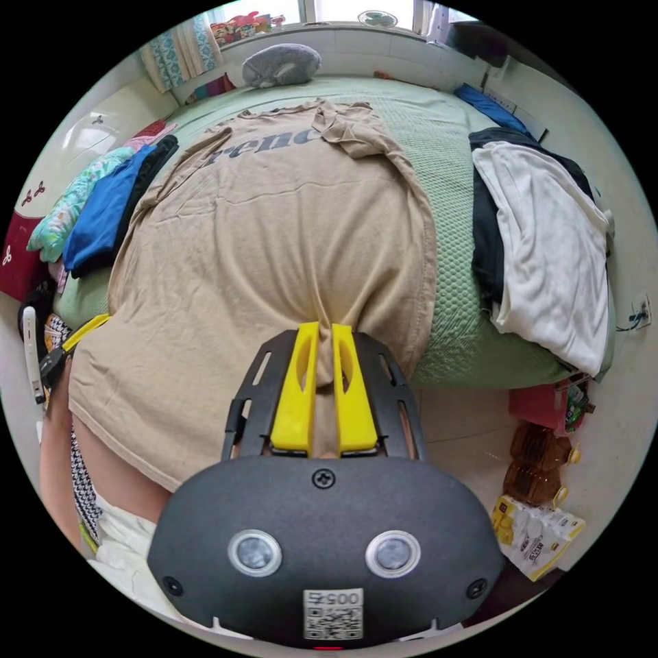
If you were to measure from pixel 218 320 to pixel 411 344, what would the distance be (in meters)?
0.195

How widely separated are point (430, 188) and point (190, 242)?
31.9 centimetres

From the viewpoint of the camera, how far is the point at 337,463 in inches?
1.87

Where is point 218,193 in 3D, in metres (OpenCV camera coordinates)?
(-0.165, -0.204, 0.208)

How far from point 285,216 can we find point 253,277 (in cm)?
7.8

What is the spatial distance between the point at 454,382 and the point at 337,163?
1.031ft

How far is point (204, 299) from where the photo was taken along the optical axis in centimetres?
18.4

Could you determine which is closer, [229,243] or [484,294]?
[484,294]

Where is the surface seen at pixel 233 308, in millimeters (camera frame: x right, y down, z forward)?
(-101, -25, 181)

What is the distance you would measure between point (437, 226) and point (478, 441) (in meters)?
0.846

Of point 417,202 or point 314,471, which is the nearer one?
point 314,471

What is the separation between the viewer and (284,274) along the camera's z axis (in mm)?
175

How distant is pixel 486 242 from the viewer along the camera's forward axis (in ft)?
0.492

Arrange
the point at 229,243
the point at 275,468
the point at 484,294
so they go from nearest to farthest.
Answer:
the point at 275,468 < the point at 484,294 < the point at 229,243

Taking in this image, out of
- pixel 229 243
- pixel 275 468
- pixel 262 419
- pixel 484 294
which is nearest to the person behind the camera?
pixel 275 468

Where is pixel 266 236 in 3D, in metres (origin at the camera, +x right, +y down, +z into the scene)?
(-0.069, -0.103, 0.182)

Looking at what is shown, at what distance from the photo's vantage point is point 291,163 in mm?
207

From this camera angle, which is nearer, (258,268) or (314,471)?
(314,471)

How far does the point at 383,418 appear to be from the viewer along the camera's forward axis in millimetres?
67

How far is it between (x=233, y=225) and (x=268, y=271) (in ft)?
0.286

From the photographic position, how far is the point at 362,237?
0.173 m

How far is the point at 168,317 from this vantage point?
0.184 metres

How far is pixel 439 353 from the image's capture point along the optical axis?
0.578 feet
